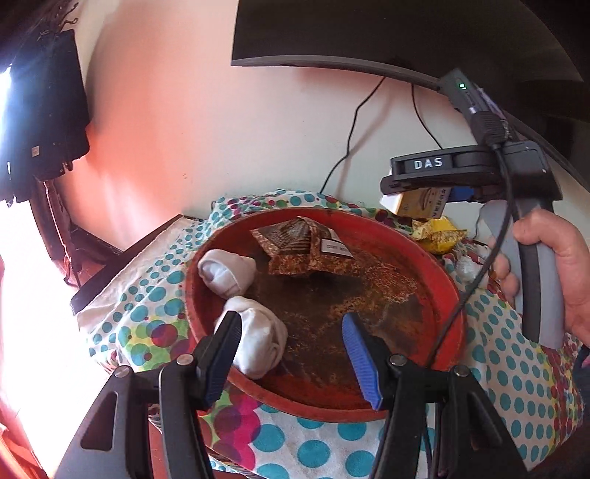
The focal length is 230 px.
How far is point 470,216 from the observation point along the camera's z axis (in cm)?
41.4

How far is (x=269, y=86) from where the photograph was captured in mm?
421

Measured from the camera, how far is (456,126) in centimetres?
32.9

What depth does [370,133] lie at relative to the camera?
41.6cm

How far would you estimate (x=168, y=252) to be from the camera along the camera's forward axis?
534 mm

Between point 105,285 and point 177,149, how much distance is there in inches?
17.85

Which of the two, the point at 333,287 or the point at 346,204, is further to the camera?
the point at 346,204

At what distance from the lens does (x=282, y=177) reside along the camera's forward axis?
54.1cm

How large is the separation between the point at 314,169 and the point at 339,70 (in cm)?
24.6

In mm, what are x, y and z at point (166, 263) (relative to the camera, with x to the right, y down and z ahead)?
(-309, 22, 501)

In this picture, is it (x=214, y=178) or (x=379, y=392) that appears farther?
(x=214, y=178)

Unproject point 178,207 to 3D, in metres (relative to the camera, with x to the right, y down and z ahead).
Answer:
(-0.394, -0.162, 0.715)

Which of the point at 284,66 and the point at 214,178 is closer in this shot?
the point at 284,66

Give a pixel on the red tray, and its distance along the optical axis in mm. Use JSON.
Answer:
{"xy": [447, 291], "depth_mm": 240}

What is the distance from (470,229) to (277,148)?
1.702 ft

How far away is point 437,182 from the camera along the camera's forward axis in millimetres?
141

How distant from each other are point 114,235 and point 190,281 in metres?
1.24

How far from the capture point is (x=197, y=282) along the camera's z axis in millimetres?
216
